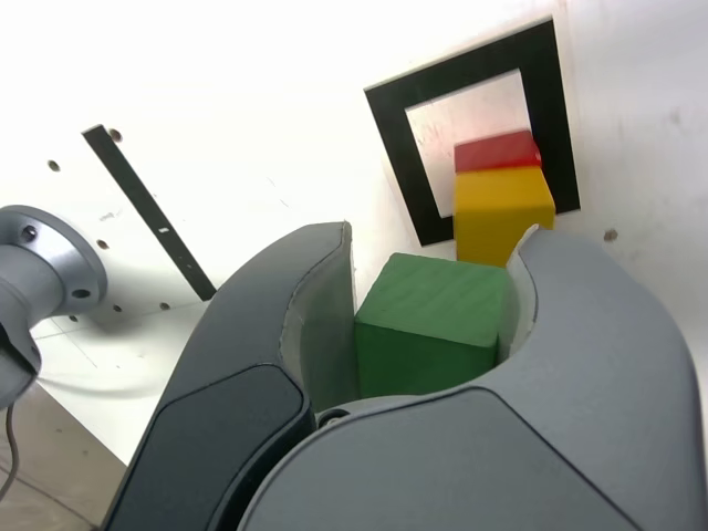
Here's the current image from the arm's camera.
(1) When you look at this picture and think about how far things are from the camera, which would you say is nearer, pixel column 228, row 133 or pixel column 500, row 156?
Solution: Pixel column 500, row 156.
